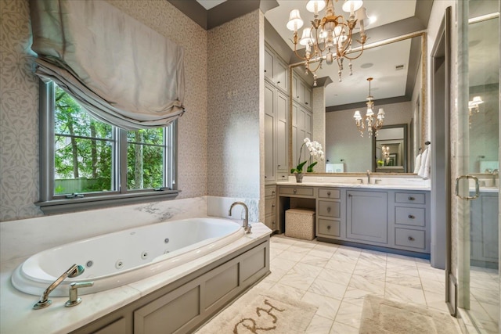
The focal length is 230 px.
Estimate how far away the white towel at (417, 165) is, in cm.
286.3
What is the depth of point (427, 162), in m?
2.418
